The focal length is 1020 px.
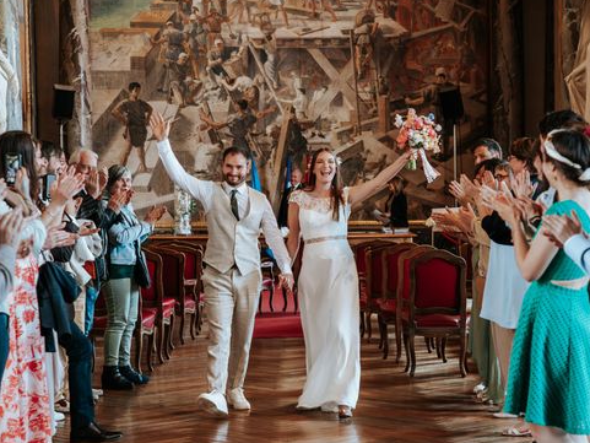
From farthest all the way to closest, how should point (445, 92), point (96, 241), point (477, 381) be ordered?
point (445, 92) > point (477, 381) > point (96, 241)

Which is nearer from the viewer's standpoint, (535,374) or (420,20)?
(535,374)

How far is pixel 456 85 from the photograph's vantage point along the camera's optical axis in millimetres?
18213

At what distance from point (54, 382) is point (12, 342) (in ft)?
4.35

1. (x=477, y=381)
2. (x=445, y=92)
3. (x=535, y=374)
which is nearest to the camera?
(x=535, y=374)

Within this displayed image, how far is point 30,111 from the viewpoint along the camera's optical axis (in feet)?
57.4

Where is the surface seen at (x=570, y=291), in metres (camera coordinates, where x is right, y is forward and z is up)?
(1.20, 4.45, -0.30)

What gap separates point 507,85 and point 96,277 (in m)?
11.1

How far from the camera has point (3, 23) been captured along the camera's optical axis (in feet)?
37.9

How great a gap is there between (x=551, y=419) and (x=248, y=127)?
14.2 m

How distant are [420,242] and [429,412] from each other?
401 inches

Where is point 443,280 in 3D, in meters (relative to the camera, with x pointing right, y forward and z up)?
(1.35, 9.31, -0.54)

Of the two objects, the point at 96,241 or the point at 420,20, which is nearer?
the point at 96,241

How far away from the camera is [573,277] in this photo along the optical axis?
4.45m

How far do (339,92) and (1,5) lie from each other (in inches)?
312

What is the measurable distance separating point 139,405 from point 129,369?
961 mm

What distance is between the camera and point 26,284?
5.35m

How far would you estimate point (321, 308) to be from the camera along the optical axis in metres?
7.71

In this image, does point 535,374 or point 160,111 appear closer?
point 535,374

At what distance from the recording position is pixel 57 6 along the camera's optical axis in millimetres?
17745

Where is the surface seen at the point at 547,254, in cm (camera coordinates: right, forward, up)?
(107, 435, -14)

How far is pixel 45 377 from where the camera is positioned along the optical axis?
554cm

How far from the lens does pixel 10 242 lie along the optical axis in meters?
3.60
